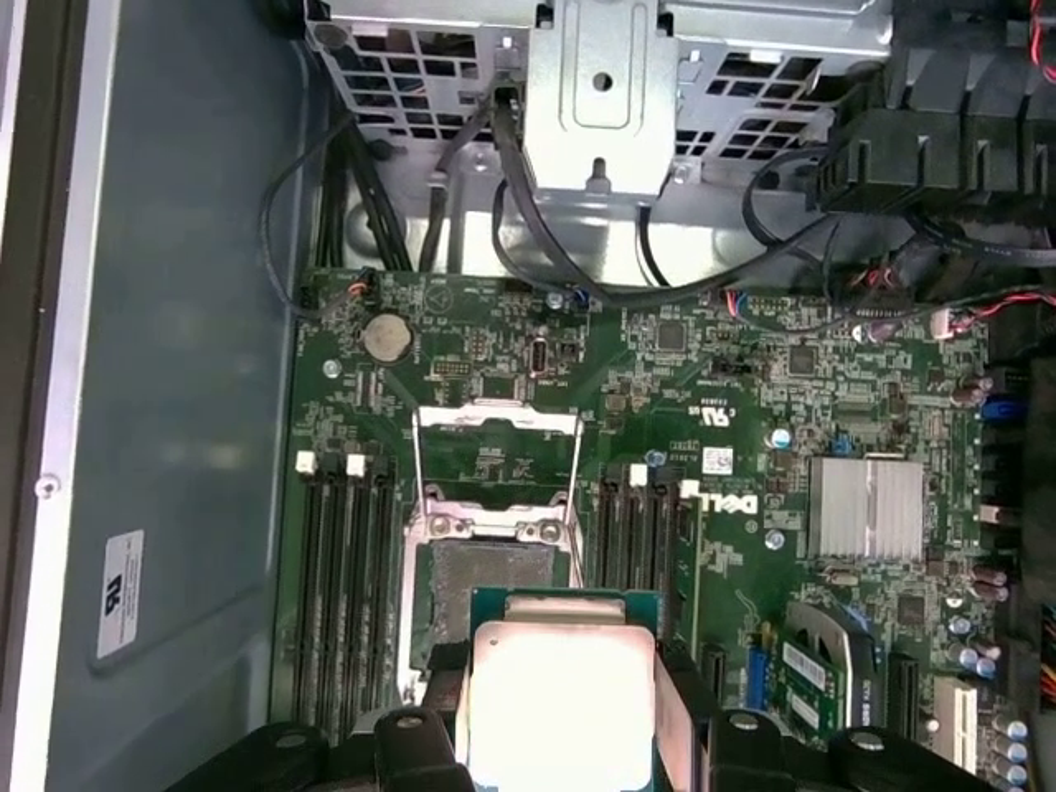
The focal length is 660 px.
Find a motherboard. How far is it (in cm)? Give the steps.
Pixel: (497, 433)
Endpoints: (285, 498), (978, 537)
Apparent span = sqrt((978 - 285)^2 + (537 - 498)^2) = 694 px
Real span ≈ 30.0 cm
Depth = focal length * real span / apparent span = 660 * 30.0 / 694 = 28.5 cm
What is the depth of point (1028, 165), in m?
0.218
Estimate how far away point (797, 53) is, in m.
0.215
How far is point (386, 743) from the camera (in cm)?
10.0
